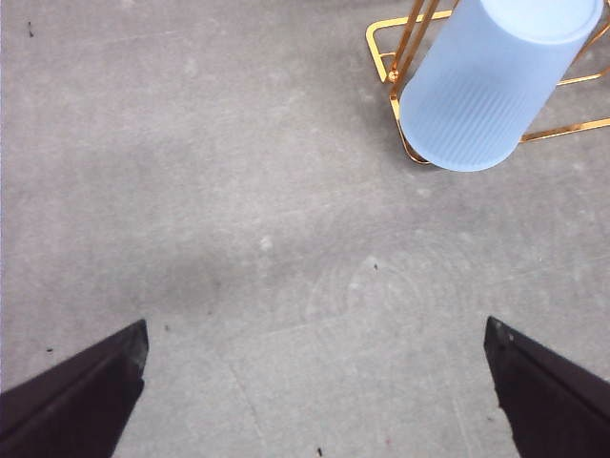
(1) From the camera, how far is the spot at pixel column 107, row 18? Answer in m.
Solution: The depth is 0.354 m.
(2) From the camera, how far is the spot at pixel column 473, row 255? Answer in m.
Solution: The depth is 0.317 m.
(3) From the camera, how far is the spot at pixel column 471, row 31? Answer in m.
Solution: The depth is 0.211 m.
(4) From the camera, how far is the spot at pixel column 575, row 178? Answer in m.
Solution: The depth is 0.343 m.
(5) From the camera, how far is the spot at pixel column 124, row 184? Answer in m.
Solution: The depth is 0.313 m.
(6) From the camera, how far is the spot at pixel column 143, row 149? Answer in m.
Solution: The depth is 0.322 m.
